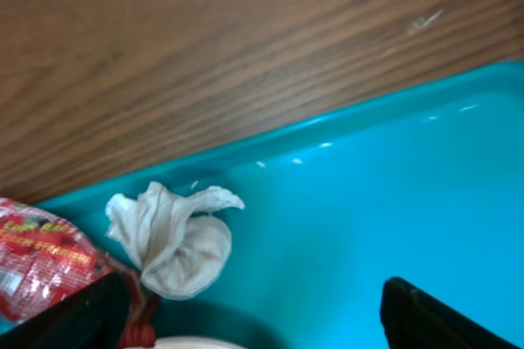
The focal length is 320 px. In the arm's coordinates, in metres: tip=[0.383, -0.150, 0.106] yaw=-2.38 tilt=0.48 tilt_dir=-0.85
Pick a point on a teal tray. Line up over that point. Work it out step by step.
Teal tray: pixel (406, 186)
Going straight down, the gripper lands at: (251, 232)
Offset right in the image ≈ 0.103 m
Offset up in the image ≈ 0.030 m
Image right, in the arm's axes = (cos(yaw), sin(yaw)) = (cos(-2.38), sin(-2.38)) = (-0.724, -0.690)
Image up, in the arm's axes = (-sin(yaw), cos(yaw)) = (0.690, -0.724)
Move = offset right × image right + offset up × image up = 0.103 × (-0.724, -0.690) + 0.030 × (0.690, -0.724) = (-0.054, -0.093) m
Target = tip + move = (0.383, -0.150) + (-0.054, -0.093) = (0.329, -0.243) m
Distance to move = √((-0.054)² + (-0.093)²) = 0.108 m
Lined up already (within 0.02 m)? 0.108 ≥ 0.02, so no
